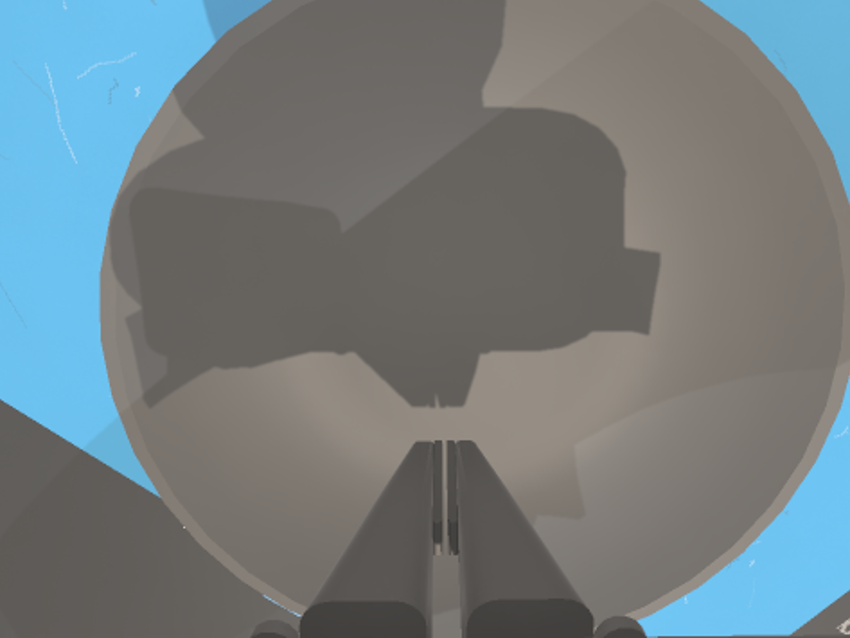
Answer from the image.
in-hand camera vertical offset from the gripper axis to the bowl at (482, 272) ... 0.04m up.
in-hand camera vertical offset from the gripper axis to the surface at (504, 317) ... 0.03m up.
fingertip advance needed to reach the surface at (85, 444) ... 0.02m.
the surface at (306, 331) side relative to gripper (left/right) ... Left.
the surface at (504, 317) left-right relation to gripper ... Right.
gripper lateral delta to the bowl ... 0.01m right.
